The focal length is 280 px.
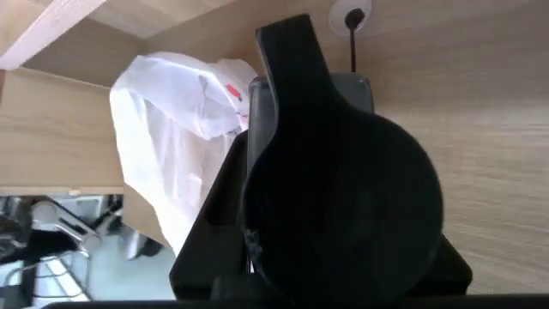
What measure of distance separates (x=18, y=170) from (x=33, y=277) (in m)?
2.728

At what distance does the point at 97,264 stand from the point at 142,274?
84.8 centimetres

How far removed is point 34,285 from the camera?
2.514 m

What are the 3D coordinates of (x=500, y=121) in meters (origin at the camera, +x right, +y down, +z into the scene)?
(0.199, -0.026, 0.245)

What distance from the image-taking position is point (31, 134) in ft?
1.950

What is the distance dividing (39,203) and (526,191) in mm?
1913

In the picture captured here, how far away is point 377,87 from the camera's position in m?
0.319

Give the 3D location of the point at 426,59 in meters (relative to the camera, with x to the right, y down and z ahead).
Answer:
(0.157, -0.094, 0.288)

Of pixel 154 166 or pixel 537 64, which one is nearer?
pixel 537 64

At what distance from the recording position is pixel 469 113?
0.261m

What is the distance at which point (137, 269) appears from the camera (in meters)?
2.053

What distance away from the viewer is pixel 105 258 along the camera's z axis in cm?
242.6

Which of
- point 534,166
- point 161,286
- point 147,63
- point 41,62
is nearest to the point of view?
point 534,166

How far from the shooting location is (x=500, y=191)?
0.792 ft

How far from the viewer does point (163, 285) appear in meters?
1.815

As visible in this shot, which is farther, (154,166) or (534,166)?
(154,166)

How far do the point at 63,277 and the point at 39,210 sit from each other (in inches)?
74.96

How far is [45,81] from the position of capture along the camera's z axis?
595 mm

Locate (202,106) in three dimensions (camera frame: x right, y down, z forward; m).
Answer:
(-0.116, -0.072, 0.459)

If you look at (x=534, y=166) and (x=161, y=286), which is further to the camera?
(x=161, y=286)

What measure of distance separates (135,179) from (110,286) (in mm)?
2503

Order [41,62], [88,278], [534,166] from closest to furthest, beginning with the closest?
[534,166]
[41,62]
[88,278]

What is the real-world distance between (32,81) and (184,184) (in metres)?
0.411
